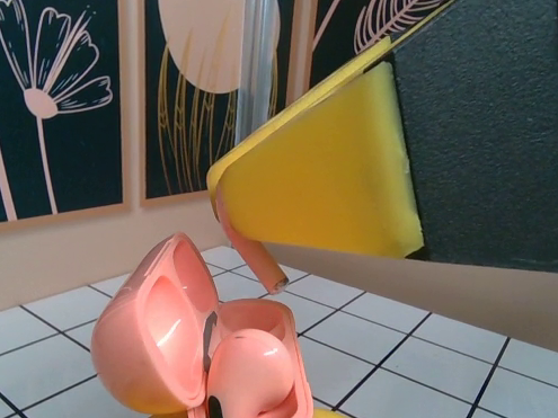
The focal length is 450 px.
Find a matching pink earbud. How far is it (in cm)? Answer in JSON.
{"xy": [249, 381], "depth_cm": 7.2}
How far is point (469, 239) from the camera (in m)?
0.081
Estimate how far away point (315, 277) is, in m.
0.733
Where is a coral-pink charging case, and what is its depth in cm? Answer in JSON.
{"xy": [165, 294], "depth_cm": 8.3}
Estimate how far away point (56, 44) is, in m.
0.522
